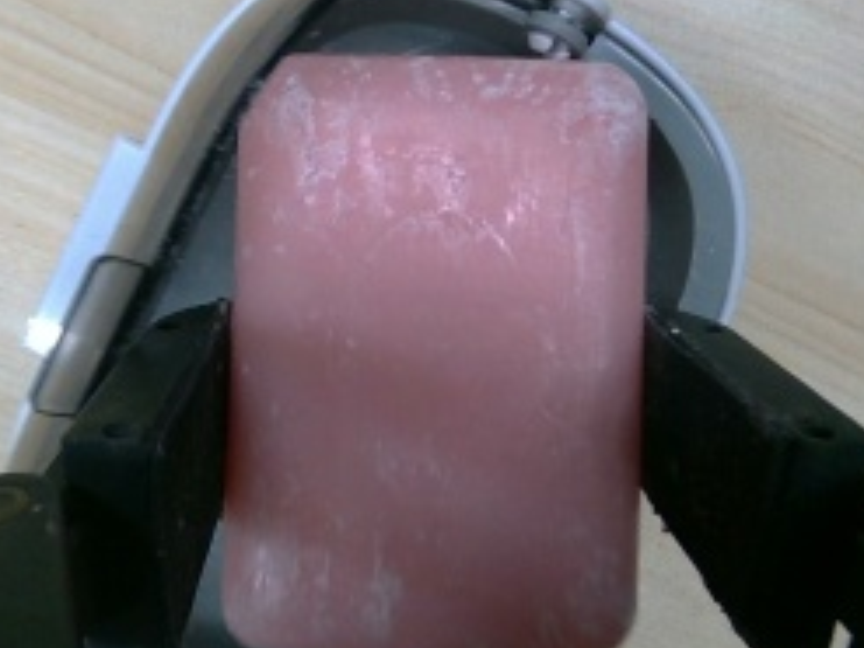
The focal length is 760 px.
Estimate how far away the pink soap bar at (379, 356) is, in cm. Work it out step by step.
Real size ≈ 4.5 cm
Endpoints: (237, 352), (639, 365)
Size in the image = sqrt((639 - 237)^2 + (365 - 352)^2) = 402 px
Depth = focal length * real size / size in the image = 760 * 4.5 / 402 = 8.5 cm
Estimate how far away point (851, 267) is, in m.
0.154
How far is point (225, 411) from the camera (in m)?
0.089
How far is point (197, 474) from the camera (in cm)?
7.9
